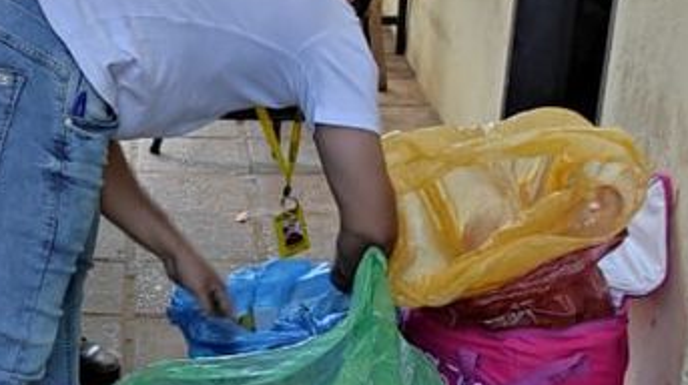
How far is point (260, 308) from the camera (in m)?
3.14
